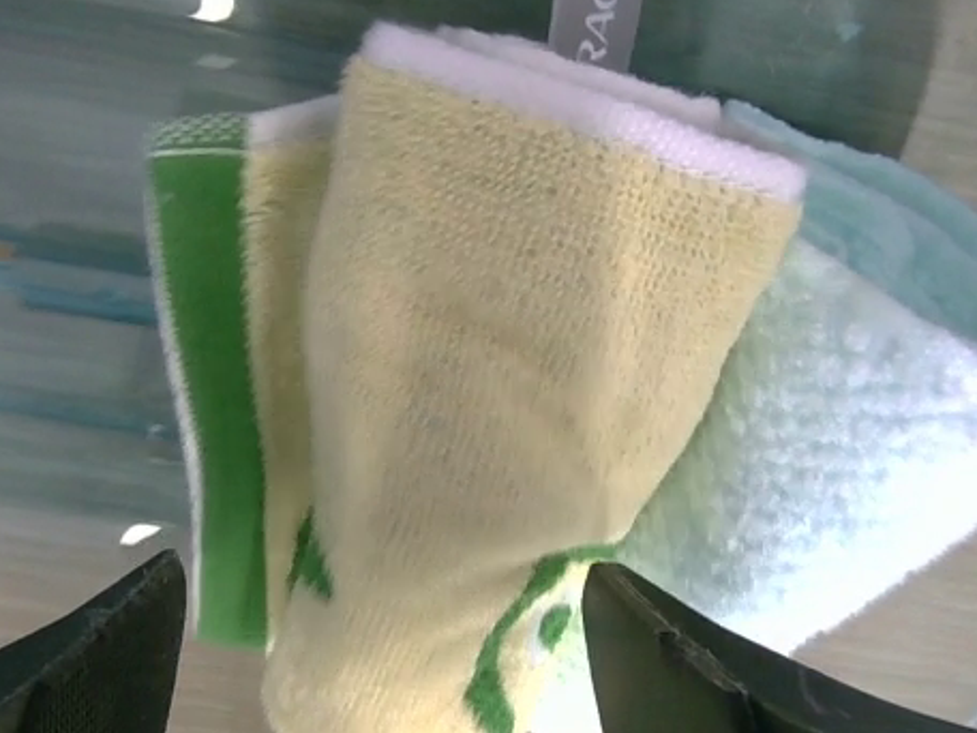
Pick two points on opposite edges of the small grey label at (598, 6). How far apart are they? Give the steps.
Real span ≈ 1.5 cm
Edges: (554, 1), (639, 11)
Span in pixels = √((639 - 554)² + (11 - 1)²) = 86 px
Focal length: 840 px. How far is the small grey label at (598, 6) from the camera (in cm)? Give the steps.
Distance = focal length · real span / span in pixels = 840 · 1.5 / 86 = 14.7 cm
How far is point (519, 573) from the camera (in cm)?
14.2
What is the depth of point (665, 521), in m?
0.146
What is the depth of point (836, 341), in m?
0.118
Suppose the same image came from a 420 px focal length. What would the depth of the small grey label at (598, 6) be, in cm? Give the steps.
Distance = focal length · real span / span in pixels = 420 · 1.5 / 86 = 7.3 cm
